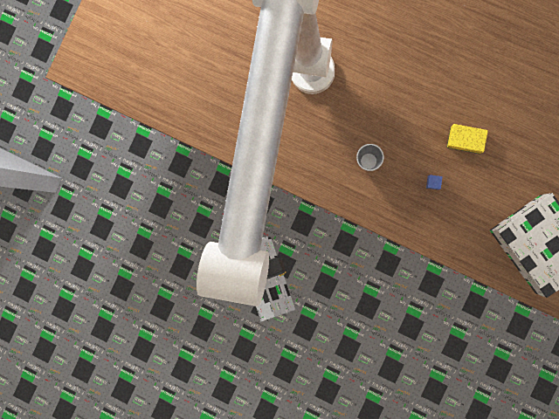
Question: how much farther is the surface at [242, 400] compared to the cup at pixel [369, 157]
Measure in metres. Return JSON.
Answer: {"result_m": 0.92}

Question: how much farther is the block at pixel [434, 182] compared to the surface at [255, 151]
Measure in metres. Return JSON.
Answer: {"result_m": 0.54}

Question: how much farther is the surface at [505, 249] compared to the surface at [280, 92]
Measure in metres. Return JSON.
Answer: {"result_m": 0.52}

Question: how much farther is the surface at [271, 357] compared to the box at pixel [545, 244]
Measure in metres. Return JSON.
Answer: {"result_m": 1.05}

